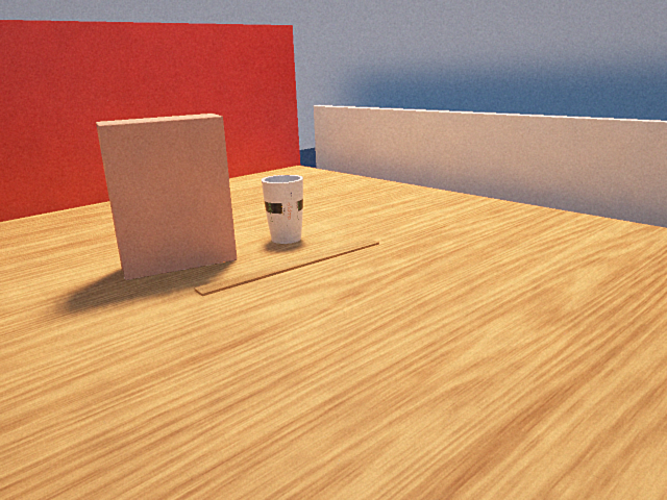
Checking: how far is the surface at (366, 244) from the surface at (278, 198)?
14.9 cm

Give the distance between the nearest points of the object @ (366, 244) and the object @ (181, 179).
6.4 cm

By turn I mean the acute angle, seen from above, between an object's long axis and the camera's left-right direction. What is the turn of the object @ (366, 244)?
37°

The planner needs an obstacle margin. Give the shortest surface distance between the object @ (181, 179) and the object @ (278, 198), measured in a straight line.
6.5 cm

